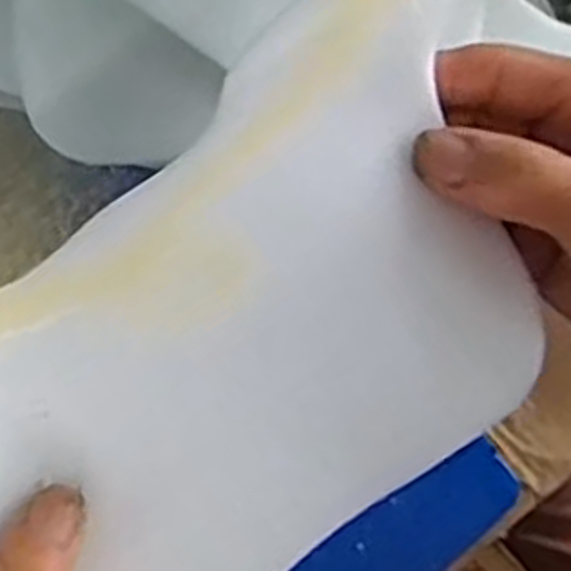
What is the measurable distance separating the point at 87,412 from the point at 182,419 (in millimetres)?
28

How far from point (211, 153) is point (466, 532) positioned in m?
0.251

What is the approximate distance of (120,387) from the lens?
1.115ft

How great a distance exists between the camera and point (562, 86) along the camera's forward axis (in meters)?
0.359

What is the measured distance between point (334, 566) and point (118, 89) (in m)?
0.227

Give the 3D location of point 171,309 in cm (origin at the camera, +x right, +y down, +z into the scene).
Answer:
(-3.4, 0.7, 34.2)

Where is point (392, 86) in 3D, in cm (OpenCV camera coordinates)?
(3.1, -5.9, 35.3)

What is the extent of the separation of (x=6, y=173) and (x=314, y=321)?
257 mm

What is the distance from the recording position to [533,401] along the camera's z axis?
53.7 centimetres

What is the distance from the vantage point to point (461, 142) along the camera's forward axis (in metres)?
0.353

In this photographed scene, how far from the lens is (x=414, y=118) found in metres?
0.356

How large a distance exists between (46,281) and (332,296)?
85 millimetres

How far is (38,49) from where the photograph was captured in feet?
1.575

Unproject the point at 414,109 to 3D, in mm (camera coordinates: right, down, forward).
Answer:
(38, -53, 356)

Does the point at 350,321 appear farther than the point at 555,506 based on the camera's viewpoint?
No

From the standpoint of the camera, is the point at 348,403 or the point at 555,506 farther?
the point at 555,506

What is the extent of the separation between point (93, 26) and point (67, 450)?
210 mm

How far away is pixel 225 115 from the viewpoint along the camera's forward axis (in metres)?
0.342

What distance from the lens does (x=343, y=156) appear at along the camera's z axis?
1.147 feet

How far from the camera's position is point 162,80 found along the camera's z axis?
1.549 feet
